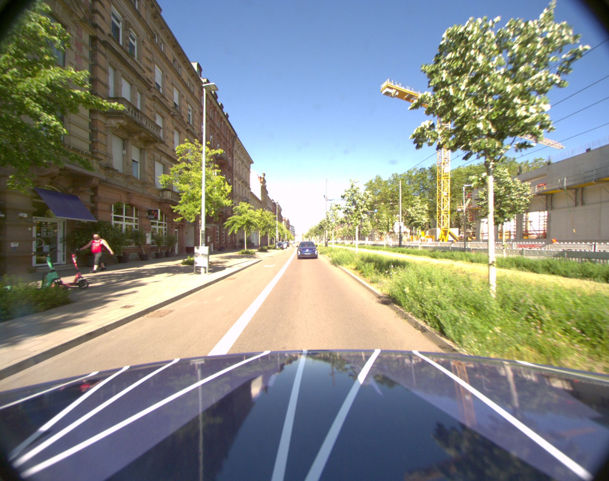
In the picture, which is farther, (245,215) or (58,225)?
(245,215)

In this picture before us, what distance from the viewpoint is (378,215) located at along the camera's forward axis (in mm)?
61818

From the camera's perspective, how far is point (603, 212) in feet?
70.2

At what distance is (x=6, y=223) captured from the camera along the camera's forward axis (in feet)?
26.3

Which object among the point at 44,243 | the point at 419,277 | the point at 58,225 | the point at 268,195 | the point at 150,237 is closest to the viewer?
the point at 419,277

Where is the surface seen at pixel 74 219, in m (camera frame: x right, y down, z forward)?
(-10.22, -1.01, 9.44)

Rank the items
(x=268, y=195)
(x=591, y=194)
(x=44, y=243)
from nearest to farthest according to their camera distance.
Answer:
(x=44, y=243) → (x=591, y=194) → (x=268, y=195)

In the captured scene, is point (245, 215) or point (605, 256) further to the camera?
point (245, 215)

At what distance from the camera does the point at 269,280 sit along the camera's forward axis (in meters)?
9.59

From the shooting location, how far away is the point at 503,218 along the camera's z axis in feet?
46.5

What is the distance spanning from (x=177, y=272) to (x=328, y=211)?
69.7 ft

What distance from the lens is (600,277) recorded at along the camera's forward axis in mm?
8351

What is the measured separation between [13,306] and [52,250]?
9.69 m

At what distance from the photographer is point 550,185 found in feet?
86.5

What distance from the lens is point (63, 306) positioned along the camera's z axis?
495 centimetres

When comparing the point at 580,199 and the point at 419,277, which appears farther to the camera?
the point at 580,199

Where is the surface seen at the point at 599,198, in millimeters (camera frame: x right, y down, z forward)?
(29800, -4484, 21694)

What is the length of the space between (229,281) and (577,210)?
120 feet

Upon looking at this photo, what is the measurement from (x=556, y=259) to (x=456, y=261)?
15.9 ft

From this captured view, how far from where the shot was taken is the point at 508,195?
1389cm

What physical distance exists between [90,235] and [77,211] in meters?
1.32

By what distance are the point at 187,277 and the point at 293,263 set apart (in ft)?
26.8

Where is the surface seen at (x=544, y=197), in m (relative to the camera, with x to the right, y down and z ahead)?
(30.30, -5.70, 27.09)
